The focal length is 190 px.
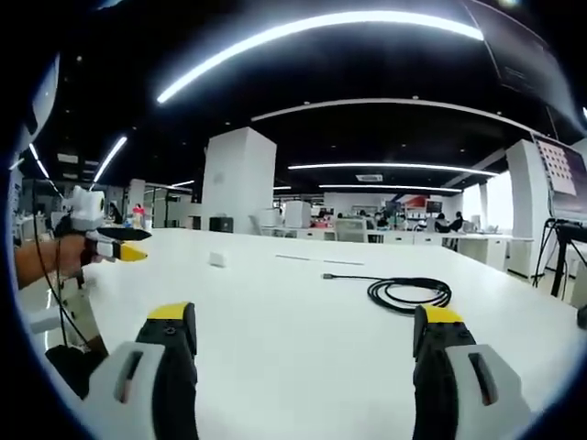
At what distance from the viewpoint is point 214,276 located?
377 millimetres

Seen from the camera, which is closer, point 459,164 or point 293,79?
point 293,79

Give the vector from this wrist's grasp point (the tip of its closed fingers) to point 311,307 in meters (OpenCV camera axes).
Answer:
(-0.001, 0.068, 0.137)

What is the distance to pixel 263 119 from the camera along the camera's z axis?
3327 millimetres

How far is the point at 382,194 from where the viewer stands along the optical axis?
561.3 centimetres

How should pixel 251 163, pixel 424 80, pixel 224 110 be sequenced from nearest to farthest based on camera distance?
pixel 424 80
pixel 224 110
pixel 251 163

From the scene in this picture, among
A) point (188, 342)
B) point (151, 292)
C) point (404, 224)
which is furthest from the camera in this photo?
point (404, 224)

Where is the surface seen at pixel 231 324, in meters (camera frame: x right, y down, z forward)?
(-0.087, 0.121, 0.196)

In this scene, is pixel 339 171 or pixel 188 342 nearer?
pixel 188 342

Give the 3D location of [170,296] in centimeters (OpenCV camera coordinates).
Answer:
(-21.4, 11.6, 23.7)

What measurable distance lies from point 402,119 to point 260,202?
320.6cm

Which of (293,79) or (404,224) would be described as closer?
(293,79)

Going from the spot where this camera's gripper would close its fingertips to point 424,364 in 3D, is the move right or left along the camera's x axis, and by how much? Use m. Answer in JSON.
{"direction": "right", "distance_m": 0.040}

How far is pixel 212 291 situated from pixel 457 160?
5.816 m

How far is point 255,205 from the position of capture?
11.895 ft

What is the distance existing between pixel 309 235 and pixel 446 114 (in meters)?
3.240

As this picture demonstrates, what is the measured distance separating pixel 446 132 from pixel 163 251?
4.538 metres

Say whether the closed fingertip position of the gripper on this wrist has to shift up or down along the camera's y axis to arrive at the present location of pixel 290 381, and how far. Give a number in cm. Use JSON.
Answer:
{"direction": "down", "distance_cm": 7.0}

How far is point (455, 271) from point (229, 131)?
4185 mm

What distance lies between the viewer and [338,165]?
515.3 centimetres

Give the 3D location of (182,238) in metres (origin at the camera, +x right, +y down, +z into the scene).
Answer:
(-0.701, 0.088, 0.954)

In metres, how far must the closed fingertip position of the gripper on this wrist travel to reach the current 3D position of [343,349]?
0.083

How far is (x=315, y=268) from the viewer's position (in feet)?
1.665

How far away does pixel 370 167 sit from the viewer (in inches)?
205.23

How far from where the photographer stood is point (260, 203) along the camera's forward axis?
3758mm

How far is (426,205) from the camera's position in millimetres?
4857

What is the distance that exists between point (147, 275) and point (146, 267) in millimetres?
74
